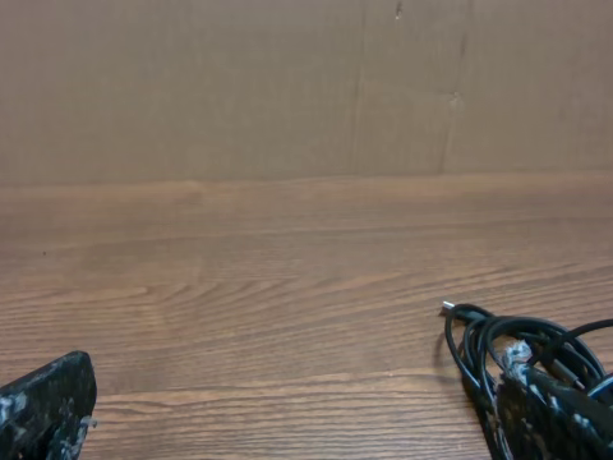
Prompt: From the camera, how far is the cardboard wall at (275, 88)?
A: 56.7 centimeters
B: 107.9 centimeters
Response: A

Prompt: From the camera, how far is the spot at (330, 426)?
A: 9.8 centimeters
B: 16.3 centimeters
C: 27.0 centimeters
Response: C

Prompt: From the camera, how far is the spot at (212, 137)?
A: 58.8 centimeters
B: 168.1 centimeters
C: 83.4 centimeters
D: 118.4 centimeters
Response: A

